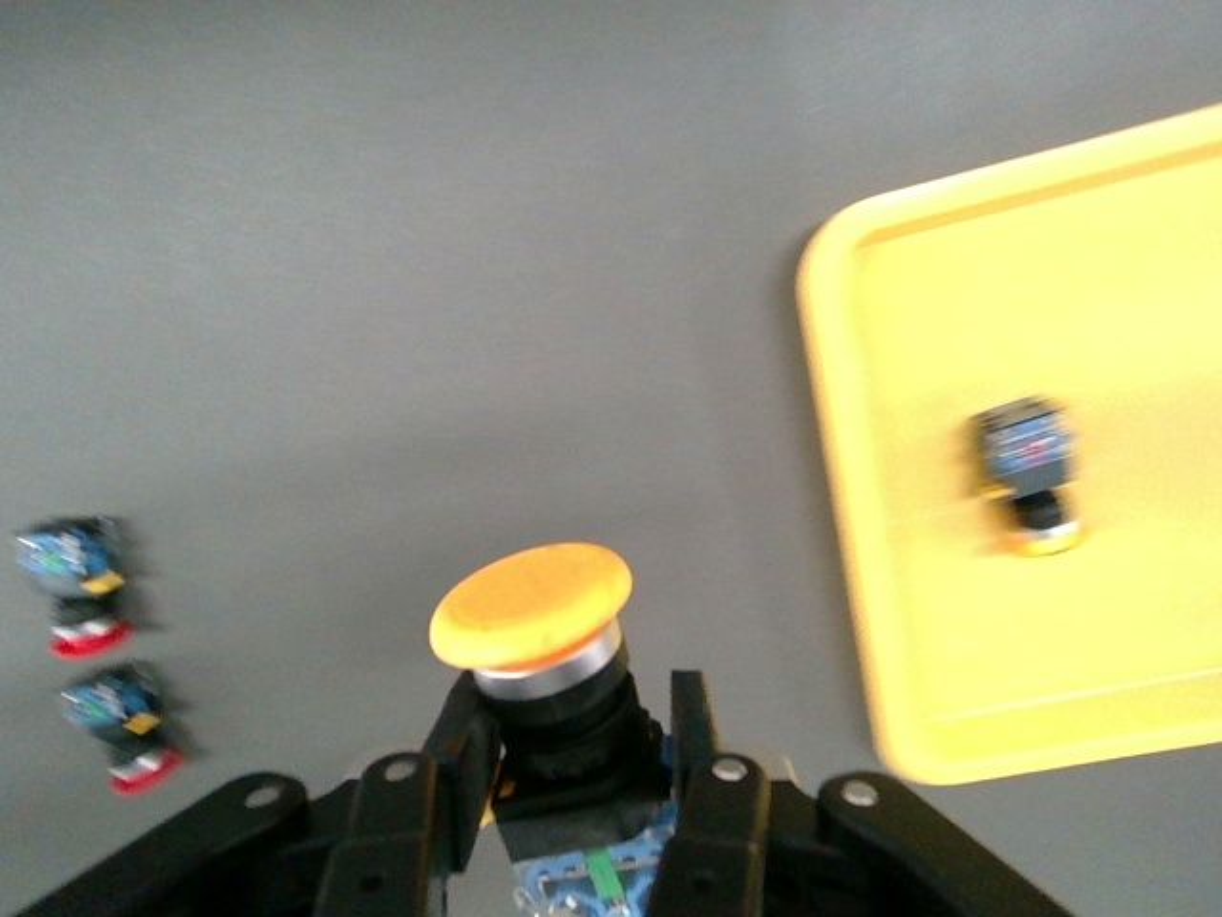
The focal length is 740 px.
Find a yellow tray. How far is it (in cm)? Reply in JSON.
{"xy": [1058, 272], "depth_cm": 35.7}
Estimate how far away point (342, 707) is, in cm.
47.1
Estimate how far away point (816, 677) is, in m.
0.443
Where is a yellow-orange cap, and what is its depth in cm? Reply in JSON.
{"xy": [545, 600], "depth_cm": 13.5}
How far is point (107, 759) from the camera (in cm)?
46.4
